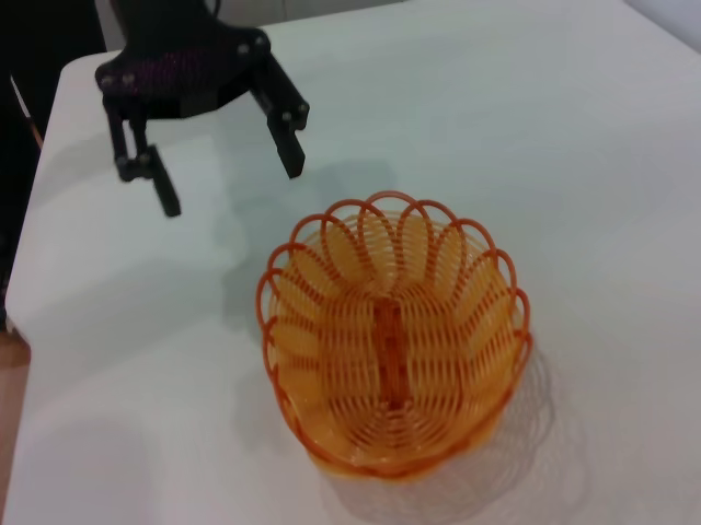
**Question:** How far does the basket @ (x=394, y=350) lie from the point of view of this shot? No need to be exact. Don't use digits. Don't guess: give 'n/a' if it isn't shown.
**Answer:** Thirty-six centimetres

**Question:** How far away from the viewer does pixel (x=93, y=71) sit? No need to be exact. Don't use digits.
**Answer:** Sixty-nine centimetres

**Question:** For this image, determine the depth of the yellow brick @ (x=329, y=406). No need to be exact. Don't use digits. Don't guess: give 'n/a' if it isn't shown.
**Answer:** n/a

**Question:** Which is farther from the spot the photo was taken from, pixel (x=395, y=60) or pixel (x=371, y=412)?
**Answer:** Pixel (x=395, y=60)

